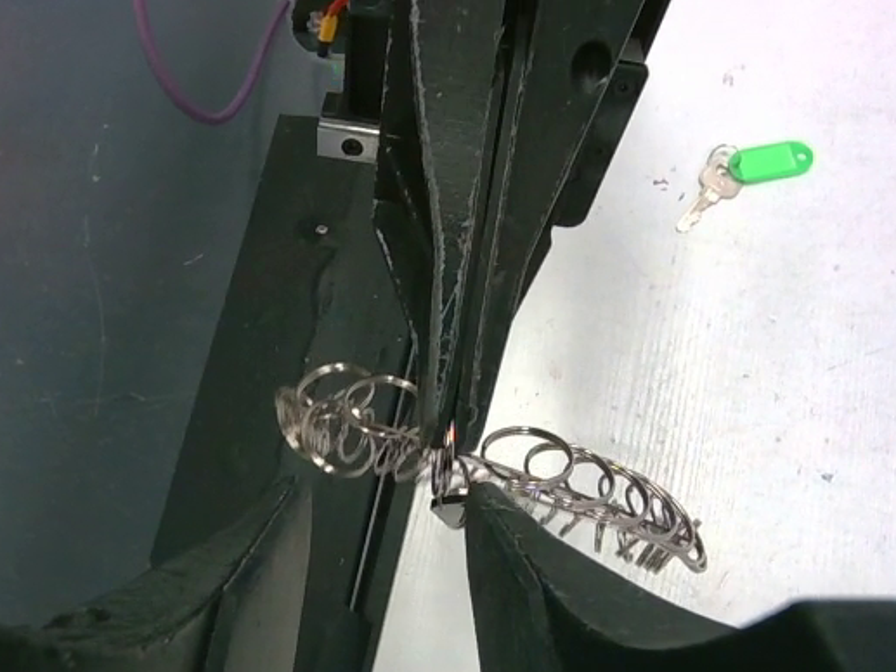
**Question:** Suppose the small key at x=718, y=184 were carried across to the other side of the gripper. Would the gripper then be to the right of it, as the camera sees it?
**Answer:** yes

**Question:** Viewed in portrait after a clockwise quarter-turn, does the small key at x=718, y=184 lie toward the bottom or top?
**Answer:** bottom

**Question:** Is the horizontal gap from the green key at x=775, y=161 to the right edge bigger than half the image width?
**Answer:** no

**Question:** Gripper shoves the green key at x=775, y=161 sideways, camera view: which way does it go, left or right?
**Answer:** right

